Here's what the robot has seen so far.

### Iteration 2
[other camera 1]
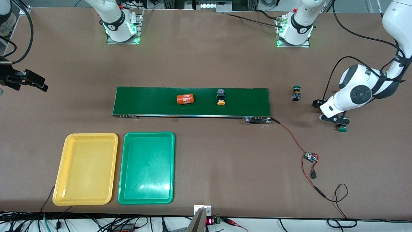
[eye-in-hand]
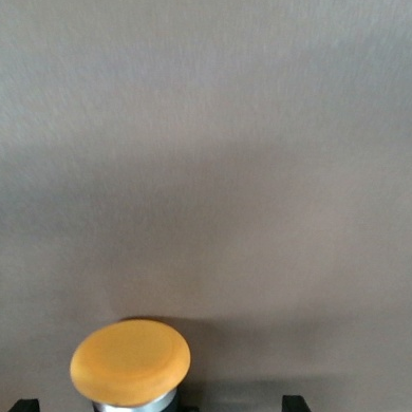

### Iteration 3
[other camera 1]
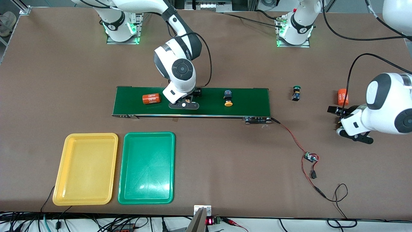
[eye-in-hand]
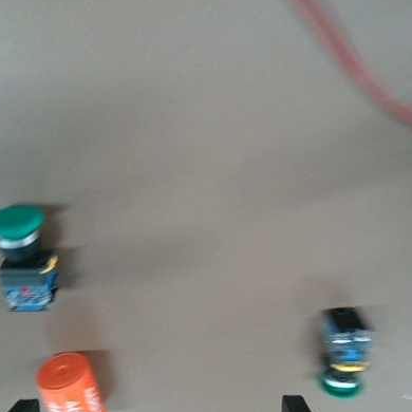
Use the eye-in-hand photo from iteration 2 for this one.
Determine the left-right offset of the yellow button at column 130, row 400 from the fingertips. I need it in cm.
Left 0.7 cm.
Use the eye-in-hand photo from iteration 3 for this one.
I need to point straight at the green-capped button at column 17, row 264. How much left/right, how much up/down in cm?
Left 11.8 cm and up 4.0 cm.
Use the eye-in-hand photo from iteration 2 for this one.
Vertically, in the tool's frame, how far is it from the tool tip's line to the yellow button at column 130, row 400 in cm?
Up 2.1 cm.
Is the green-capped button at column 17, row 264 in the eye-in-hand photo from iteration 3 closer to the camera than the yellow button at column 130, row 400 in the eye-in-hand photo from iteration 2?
No.
